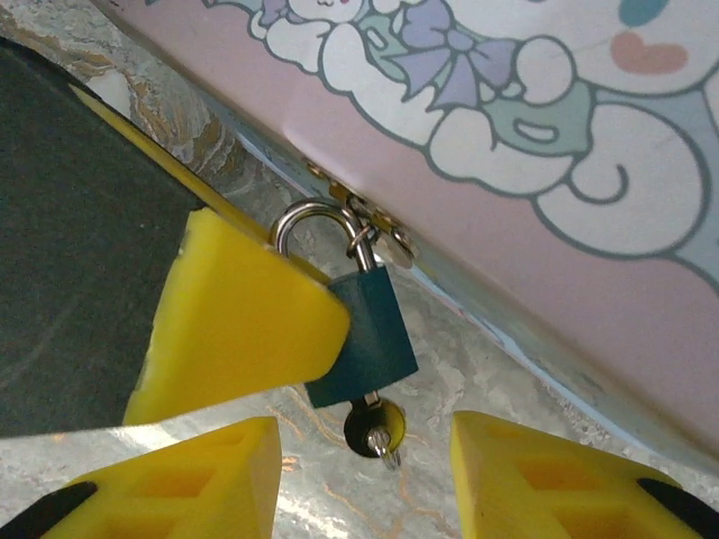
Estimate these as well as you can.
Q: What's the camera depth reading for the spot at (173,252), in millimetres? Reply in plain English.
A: The depth is 63 mm.
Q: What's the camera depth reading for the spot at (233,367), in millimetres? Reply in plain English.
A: The depth is 73 mm.
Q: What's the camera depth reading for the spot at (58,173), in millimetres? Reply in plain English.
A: The depth is 59 mm.
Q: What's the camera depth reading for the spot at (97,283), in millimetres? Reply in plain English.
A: The depth is 61 mm.
